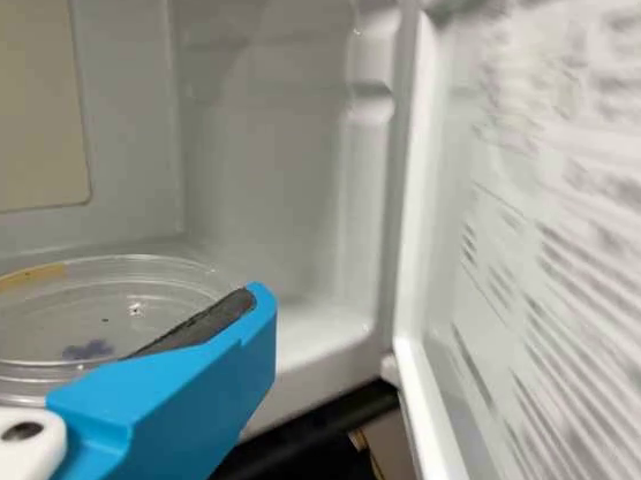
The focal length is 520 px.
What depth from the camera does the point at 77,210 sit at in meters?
0.428

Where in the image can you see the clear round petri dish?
(126, 334)

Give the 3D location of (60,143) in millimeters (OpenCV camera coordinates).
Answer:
(-203, -76, 408)

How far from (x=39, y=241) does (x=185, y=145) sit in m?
0.140

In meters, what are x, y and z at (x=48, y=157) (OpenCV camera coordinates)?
(-0.210, -0.064, 0.406)

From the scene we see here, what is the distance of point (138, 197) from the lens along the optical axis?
0.455 metres

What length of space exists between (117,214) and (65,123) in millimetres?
83

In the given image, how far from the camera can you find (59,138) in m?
0.407

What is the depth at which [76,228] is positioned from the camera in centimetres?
43.1

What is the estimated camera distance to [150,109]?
44.2 cm

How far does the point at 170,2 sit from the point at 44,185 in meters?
0.179

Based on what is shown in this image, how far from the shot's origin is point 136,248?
446 mm

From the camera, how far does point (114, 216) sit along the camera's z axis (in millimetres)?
446

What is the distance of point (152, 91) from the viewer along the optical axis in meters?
0.439
